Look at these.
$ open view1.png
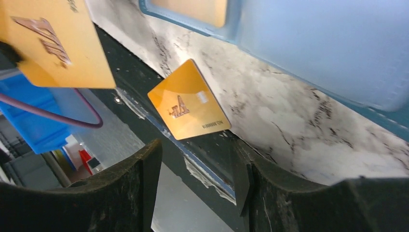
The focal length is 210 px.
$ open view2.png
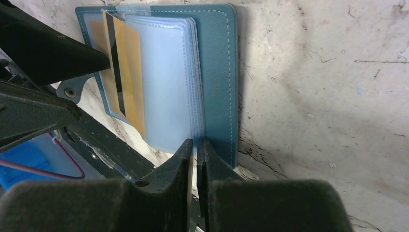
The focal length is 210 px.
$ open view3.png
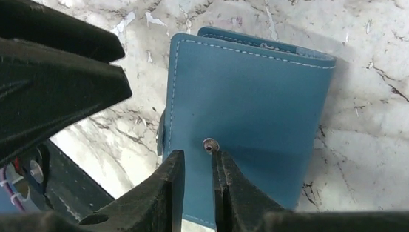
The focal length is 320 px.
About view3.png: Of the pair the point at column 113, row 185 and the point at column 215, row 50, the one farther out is the point at column 113, row 185.
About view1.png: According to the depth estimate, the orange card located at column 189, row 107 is 165 mm from the camera.
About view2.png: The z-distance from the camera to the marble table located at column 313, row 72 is 92 mm.
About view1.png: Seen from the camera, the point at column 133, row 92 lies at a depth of 220 mm.
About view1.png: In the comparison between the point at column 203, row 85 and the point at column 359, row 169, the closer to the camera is the point at column 359, row 169.
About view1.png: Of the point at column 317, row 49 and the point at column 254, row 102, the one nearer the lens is the point at column 317, row 49.
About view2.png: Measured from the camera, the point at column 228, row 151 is 139 mm away.
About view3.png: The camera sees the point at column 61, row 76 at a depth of 116 mm.
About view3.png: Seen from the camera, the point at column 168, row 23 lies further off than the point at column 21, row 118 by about 82 mm.
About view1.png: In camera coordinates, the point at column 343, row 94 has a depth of 68 mm.
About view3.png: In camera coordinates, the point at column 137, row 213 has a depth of 77 mm.
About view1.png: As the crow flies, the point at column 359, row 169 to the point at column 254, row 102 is 60 mm.
